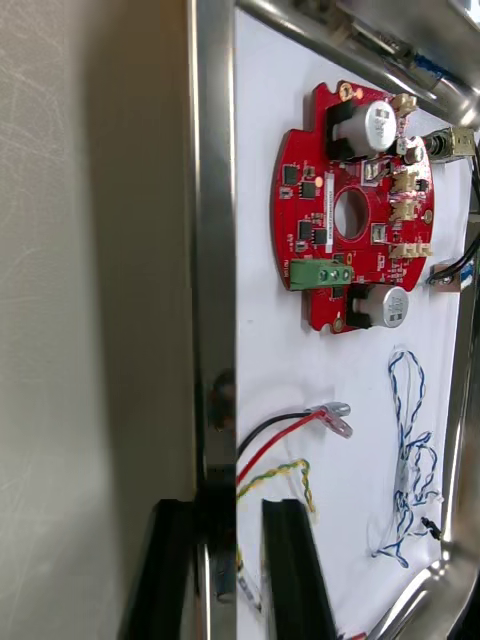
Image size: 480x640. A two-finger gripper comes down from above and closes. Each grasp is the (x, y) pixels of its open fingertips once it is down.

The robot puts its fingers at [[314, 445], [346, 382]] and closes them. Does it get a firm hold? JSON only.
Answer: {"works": true}

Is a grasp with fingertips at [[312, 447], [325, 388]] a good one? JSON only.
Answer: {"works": true}

